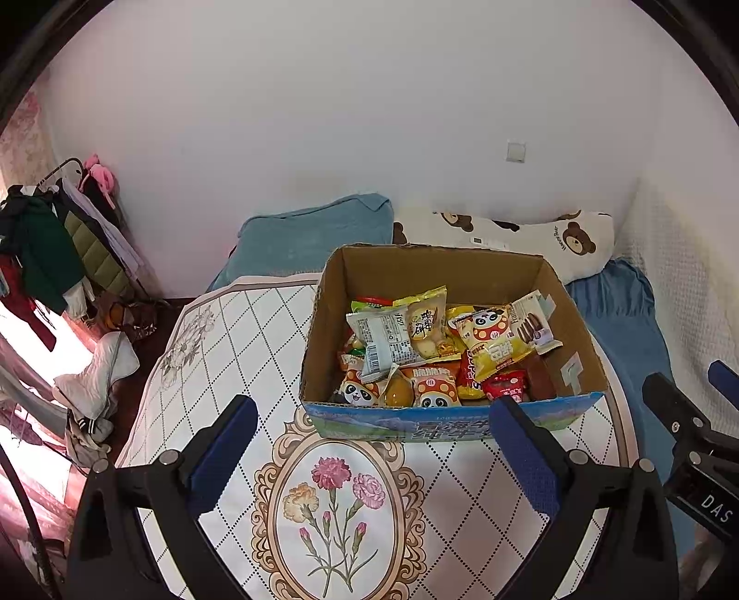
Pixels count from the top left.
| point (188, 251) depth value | 140 cm |
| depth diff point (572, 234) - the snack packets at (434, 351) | 54 cm |
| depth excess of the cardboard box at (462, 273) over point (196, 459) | 36 cm |
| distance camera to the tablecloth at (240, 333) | 44 cm |
